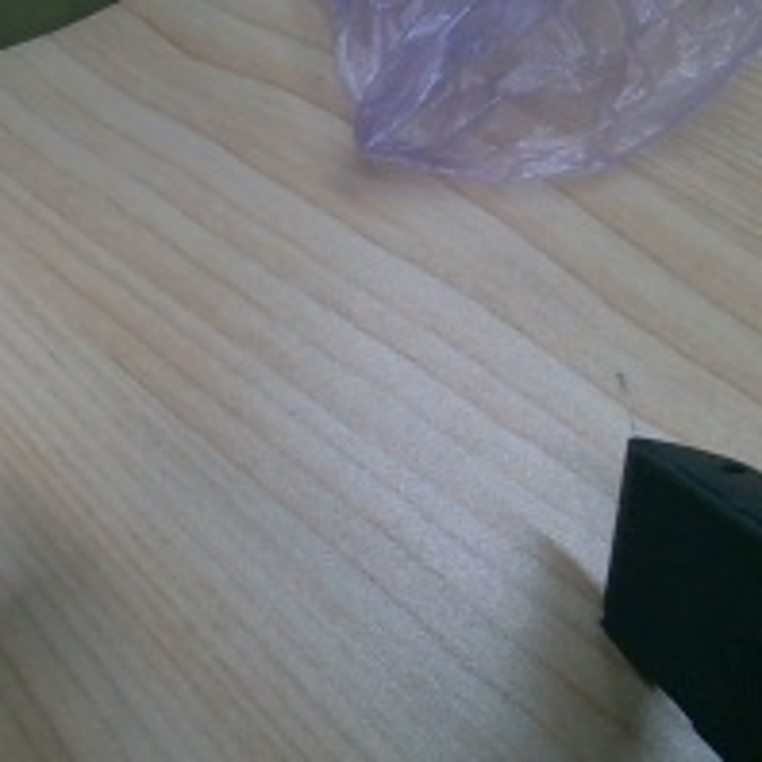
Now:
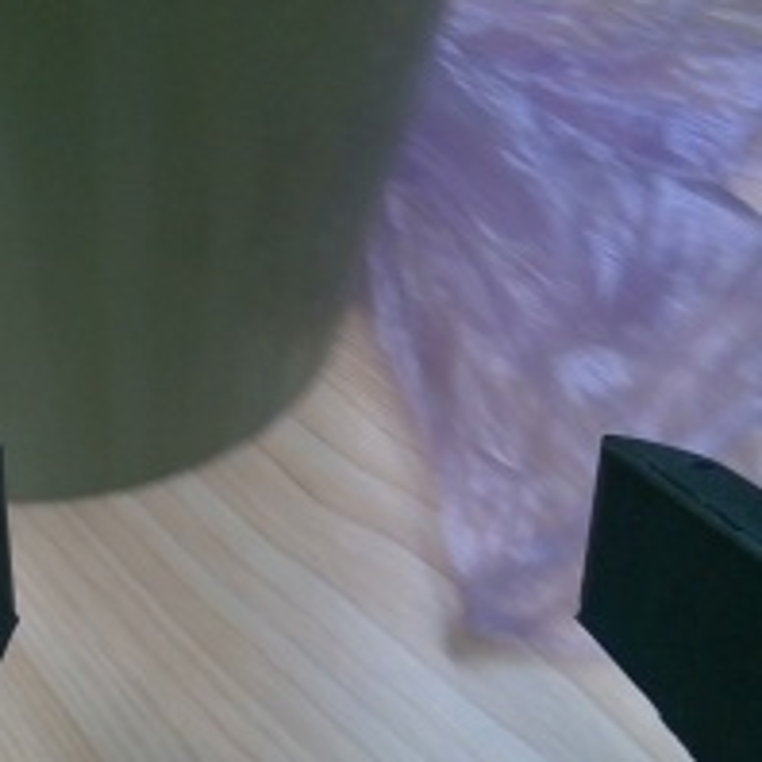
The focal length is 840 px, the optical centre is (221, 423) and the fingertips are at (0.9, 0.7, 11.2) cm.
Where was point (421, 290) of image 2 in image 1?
out of view
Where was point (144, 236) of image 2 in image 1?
out of view
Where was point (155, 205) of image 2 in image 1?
out of view
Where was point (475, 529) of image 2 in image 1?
[373, 45]
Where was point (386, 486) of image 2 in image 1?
[277, 37]
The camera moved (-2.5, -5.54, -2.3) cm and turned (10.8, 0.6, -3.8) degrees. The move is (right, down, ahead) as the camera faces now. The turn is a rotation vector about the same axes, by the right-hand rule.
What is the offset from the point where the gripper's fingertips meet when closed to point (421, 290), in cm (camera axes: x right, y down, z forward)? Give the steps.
Match in image 1: out of view, so can't triangulate
Depth by eye ≈ 23.7 cm
Right of the camera = (x - centre x) · depth / focal length = (421 - 221) · 23.7 / 840 = 5.6 cm
Down from the camera = (y - centre y) · depth / focal length = (290 - 423) · 23.7 / 840 = -3.8 cm
Offset = (right, down, depth) - fingertips = (5.6, -3.8, 23.7) - (0.9, 0.7, 11.2) = (4.7, -4.5, 12.5) cm
Between the fingers? no
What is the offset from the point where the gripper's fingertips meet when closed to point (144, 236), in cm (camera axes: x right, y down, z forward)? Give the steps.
Match in image 1: out of view, so can't triangulate
Depth by eye ≈ 13.4 cm
Right of the camera = (x - centre x) · depth / focal length = (144 - 221) · 13.4 / 840 = -1.2 cm
Down from the camera = (y - centre y) · depth / focal length = (236 - 423) · 13.4 / 840 = -3.0 cm
Offset = (right, down, depth) - fingertips = (-1.2, -3.0, 13.4) - (0.9, 0.7, 11.2) = (-2.1, -3.7, 2.2) cm
Between the fingers? no
